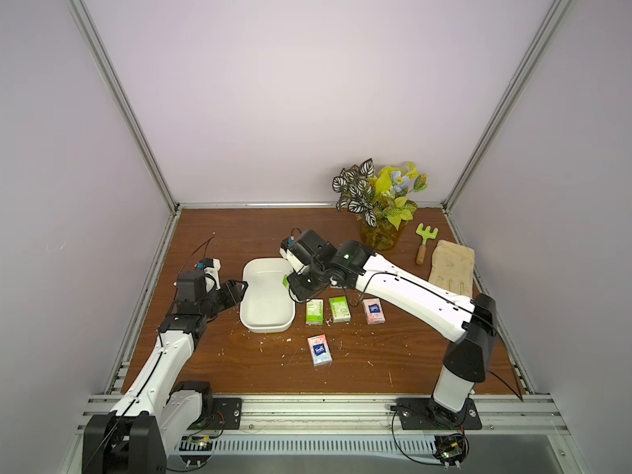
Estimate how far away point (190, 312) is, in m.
0.651
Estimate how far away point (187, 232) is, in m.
1.160
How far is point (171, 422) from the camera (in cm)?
52.7
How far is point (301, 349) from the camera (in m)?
0.858
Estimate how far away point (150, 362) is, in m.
0.511
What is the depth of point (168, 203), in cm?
123.6
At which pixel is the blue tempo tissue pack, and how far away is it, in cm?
(321, 352), 82.5 cm
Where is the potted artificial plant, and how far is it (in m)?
(382, 203), 0.932 m
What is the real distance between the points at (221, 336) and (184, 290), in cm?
31.5
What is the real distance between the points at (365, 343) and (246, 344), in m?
0.356
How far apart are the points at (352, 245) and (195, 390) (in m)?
0.481
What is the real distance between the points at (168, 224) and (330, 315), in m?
0.793
